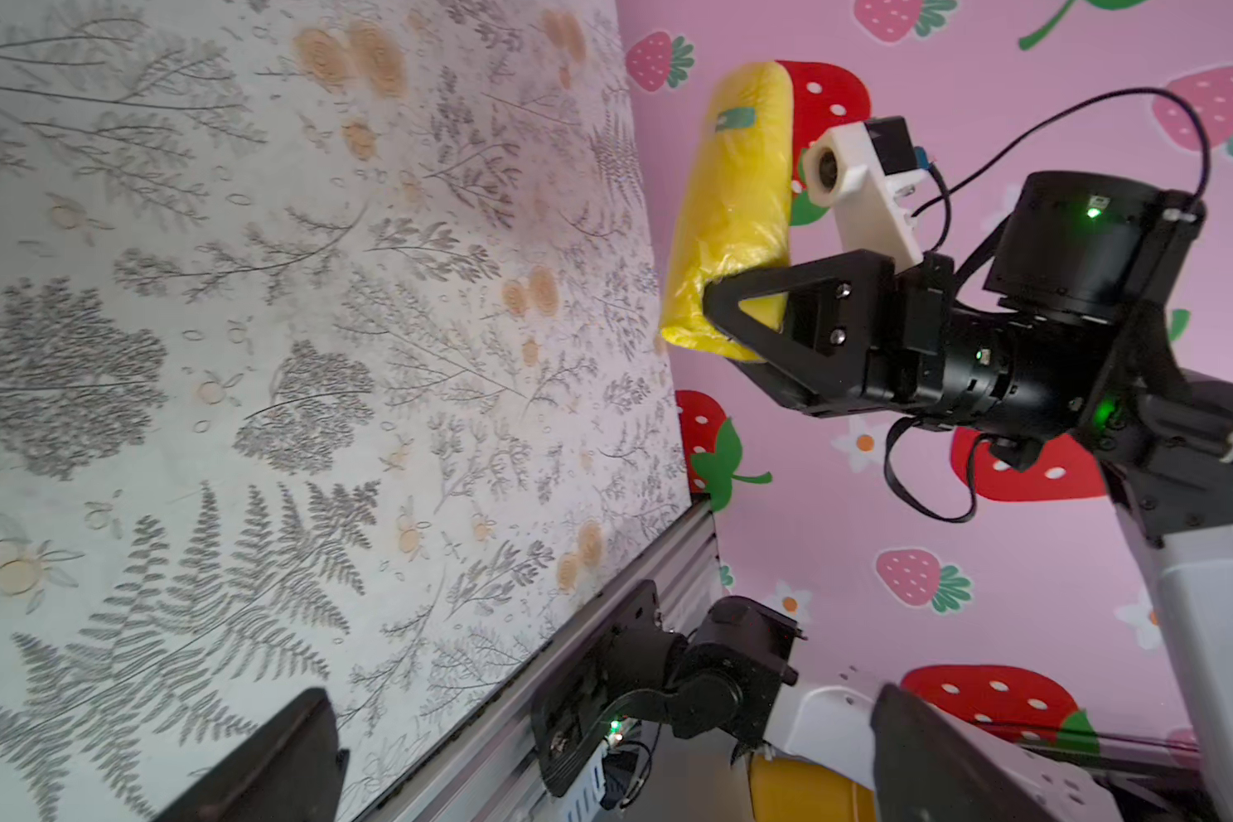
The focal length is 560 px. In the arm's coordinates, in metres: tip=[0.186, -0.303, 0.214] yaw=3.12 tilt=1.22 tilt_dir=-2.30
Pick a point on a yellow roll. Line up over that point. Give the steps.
Yellow roll: at (732, 226)
Spot straight below the gripper: (100, 651)
Gap right in the picture ≈ 0.129 m
Gap up in the picture ≈ 0.169 m
Picture right, in the arm's axes = (cos(yaw), sin(yaw)) = (cos(3.12), sin(3.12)) = (-1.000, 0.022)
Picture up, in the arm's axes = (-sin(yaw), cos(yaw)) = (-0.022, -1.000)
Move = gap right × picture right + gap up × picture up = 0.129 × (-1.000, 0.022) + 0.169 × (-0.022, -1.000) = (-0.133, -0.166) m
New position = tip + move = (0.186, -0.303) + (-0.133, -0.166) = (0.053, -0.469) m
Length of the move = √((-0.133)² + (-0.166)²) = 0.213 m
Lined up already (within 0.02 m)? 0.213 ≥ 0.02, so no
